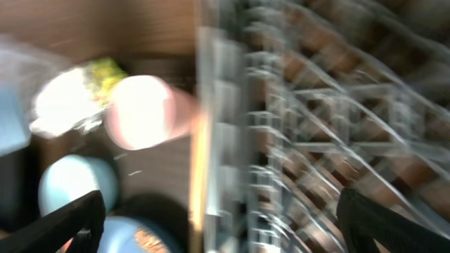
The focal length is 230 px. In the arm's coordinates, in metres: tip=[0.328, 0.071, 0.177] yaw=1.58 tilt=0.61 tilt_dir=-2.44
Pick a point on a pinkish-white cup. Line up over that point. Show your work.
Pinkish-white cup: pixel (152, 109)
Where the gripper would land: (287, 161)
Error right in the image ≈ -0.122 m
Error up in the image ≈ 0.055 m
Image right, in the arm's axes = (cos(yaw), sin(yaw)) = (cos(1.58), sin(1.58)) = (-0.009, 1.000)
Image up, in the arm's axes = (-sin(yaw), cos(yaw)) = (-1.000, -0.009)
Move = error right × image right + error up × image up = -0.122 × (-0.009, 1.000) + 0.055 × (-1.000, -0.009) = (-0.054, -0.122) m
Target = tip + move = (0.328, 0.071) + (-0.054, -0.122) = (0.274, -0.051) m
Distance to move = √((-0.054)² + (-0.122)²) = 0.133 m
Already lined up (within 0.02 m)? 0.133 ≥ 0.02, so no
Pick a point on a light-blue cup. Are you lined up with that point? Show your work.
Light-blue cup: pixel (79, 175)
Where the gripper would land: (287, 161)
Error right in the image ≈ -0.330 m
Error up in the image ≈ -0.040 m
Image right, in the arm's axes = (cos(yaw), sin(yaw)) = (cos(1.58), sin(1.58)) = (-0.009, 1.000)
Image up, in the arm's axes = (-sin(yaw), cos(yaw)) = (-1.000, -0.009)
Move = error right × image right + error up × image up = -0.330 × (-0.009, 1.000) + (-0.040) × (-1.000, -0.009) = (0.043, -0.330) m
Target = tip + move = (0.328, 0.071) + (0.043, -0.330) = (0.371, -0.259) m
Distance to move = √(0.043² + (-0.330)²) = 0.333 m
Lined up (within 0.02 m)? 0.333 ≥ 0.02, so no
